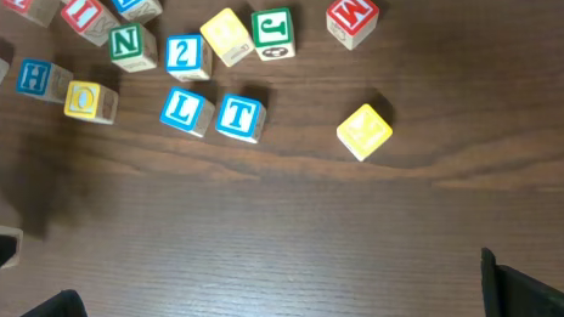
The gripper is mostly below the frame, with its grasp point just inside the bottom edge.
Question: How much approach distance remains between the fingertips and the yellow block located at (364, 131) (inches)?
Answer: 8.1 inches.

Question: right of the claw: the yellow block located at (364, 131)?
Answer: Yes.

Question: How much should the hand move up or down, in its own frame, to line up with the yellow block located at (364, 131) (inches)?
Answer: Down 1.0 inches.

